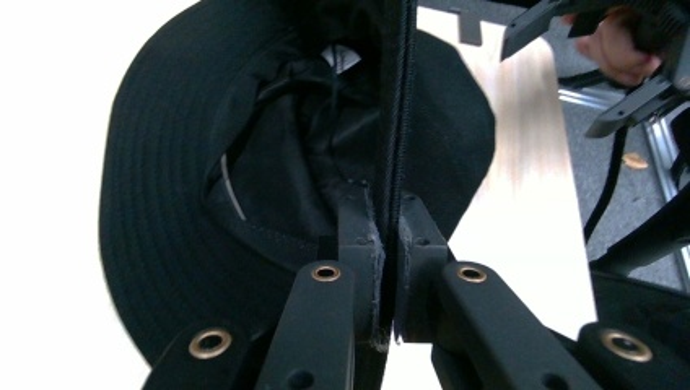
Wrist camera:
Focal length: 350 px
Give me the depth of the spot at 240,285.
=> 205 mm
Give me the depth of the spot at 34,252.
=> 197 mm
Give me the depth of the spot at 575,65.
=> 1394 mm
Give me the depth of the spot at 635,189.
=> 1021 mm
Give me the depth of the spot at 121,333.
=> 185 mm
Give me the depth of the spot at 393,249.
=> 88 mm
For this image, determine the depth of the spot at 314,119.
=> 262 mm
